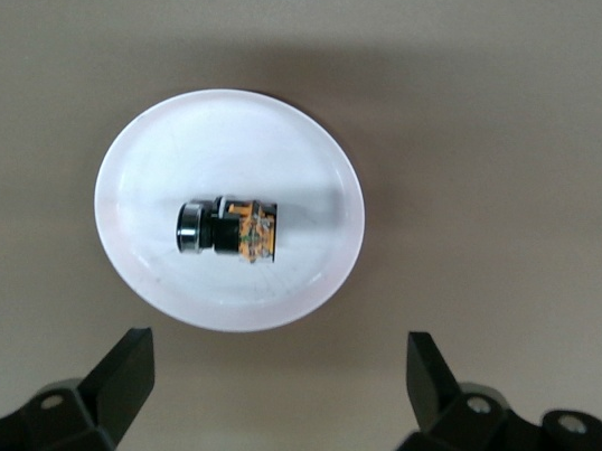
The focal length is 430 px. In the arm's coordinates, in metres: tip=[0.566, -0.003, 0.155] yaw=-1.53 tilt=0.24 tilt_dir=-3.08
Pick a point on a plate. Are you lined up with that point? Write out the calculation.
Plate: pixel (209, 143)
Spot straight below the gripper: (293, 191)
Gap right in the image ≈ -0.056 m
Gap up in the image ≈ 0.036 m
Image right, in the arm's axes = (cos(yaw), sin(yaw)) = (cos(-1.53), sin(-1.53)) = (0.041, -0.999)
Image up, in the arm's axes = (-sin(yaw), cos(yaw)) = (0.999, 0.041)
Move = gap right × image right + gap up × image up = -0.056 × (0.041, -0.999) + 0.036 × (0.999, 0.041) = (0.034, 0.057) m
New position = tip + move = (0.566, -0.003) + (0.034, 0.057) = (0.600, 0.054) m
Distance to move = √(0.034² + 0.057²) = 0.066 m
Lined up (within 0.02 m)? 0.066 ≥ 0.02, so no
